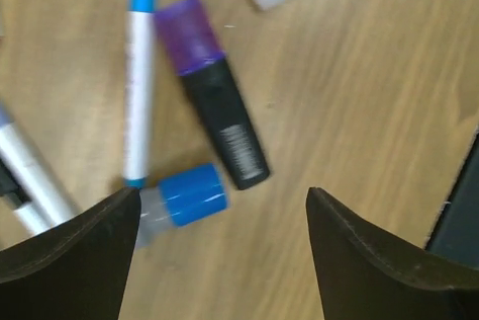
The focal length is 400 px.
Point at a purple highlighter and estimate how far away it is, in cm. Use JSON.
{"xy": [199, 60], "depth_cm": 19.7}
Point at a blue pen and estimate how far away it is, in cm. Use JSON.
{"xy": [140, 33], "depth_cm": 19.7}
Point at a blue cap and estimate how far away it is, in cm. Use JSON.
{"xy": [192, 193], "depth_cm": 20.8}
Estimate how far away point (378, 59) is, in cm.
23.0
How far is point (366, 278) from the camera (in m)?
0.079
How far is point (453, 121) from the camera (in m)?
0.249
